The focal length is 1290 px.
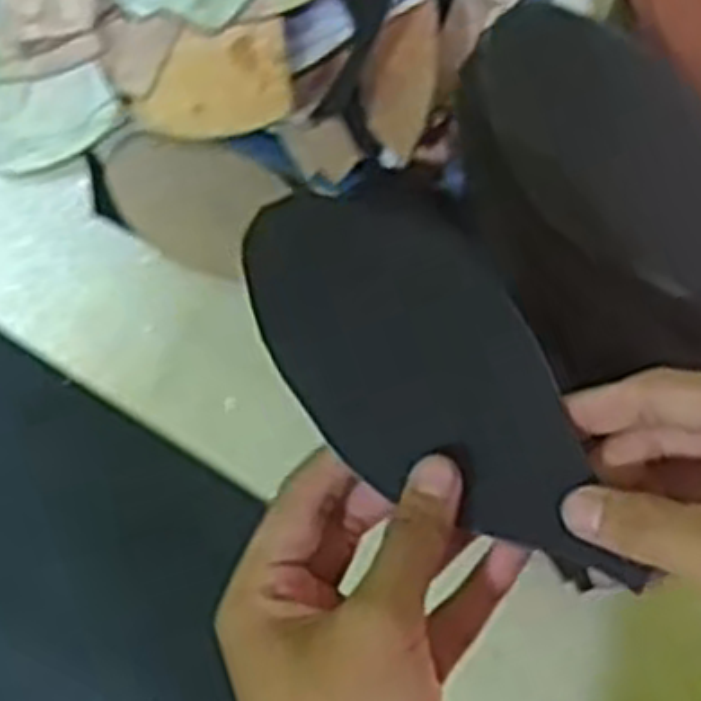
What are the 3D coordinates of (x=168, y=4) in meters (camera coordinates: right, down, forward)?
(-0.078, -0.149, 0.570)

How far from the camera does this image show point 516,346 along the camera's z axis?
1.380 ft

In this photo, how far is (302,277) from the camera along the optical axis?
421mm

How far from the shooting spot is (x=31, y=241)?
71.2cm

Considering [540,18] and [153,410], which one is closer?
[540,18]

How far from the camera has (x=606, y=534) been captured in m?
0.395

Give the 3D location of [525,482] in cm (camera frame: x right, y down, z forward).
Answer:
(5.7, 4.3, 41.4)

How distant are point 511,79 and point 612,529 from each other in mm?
214

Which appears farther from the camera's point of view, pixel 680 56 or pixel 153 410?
pixel 153 410

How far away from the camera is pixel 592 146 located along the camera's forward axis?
51.9cm

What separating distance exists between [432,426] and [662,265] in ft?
0.485

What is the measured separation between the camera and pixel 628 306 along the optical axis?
523 millimetres

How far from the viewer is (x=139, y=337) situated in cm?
69.4

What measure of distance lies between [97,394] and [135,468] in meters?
0.045

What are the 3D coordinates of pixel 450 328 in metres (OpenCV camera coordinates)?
(0.033, -0.007, 0.423)

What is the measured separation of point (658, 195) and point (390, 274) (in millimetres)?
149

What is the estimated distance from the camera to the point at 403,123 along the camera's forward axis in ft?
2.009

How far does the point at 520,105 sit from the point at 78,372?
0.966 ft

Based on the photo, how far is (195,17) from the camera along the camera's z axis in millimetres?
568

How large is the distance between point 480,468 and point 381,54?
10.06 inches
